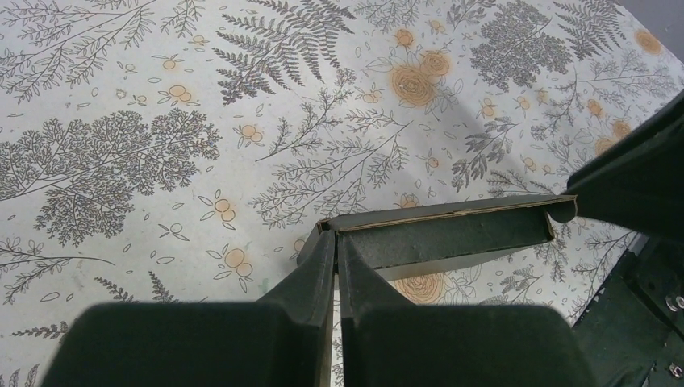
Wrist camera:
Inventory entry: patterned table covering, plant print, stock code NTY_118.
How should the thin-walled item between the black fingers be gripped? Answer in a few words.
Gently, without crushing its walls.
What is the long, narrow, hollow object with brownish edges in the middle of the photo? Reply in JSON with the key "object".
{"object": "box"}
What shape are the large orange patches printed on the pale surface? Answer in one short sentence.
The large orange patches are roughly round.
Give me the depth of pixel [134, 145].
around 0.232 m
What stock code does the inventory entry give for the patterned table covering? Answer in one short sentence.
The stock code is NTY_118.
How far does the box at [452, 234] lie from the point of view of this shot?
around 0.164 m
